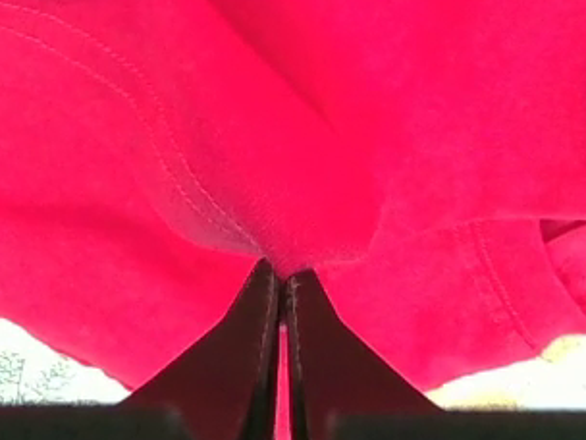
What is the depth value of the surface at 583,68?
[A] 347 millimeters
[B] 165 millimeters
[B]
Identify the one closer to the camera: the surface at 249,300 or the surface at 332,91.
[A] the surface at 332,91
[B] the surface at 249,300
[B]
the depth at the surface at 151,37?
[A] 100 millimeters
[B] 156 millimeters
[B]
The surface at 249,300 to the surface at 151,37, how far?
[A] 66 millimeters
[B] 32 millimeters
[C] 137 millimeters
[D] 15 millimeters
[A]
Find which of the surface at 91,323 and the surface at 91,41 lies farther from the camera.
[A] the surface at 91,323
[B] the surface at 91,41
[A]
How far does the surface at 374,276 lie from the point of view of this shot?
[A] 135 millimeters
[B] 377 millimeters
[C] 226 millimeters
[D] 81 millimeters
[C]
dist the surface at 332,91 to the surface at 91,41?
[A] 27 millimeters
[B] 88 millimeters
[C] 59 millimeters
[D] 40 millimeters
[C]
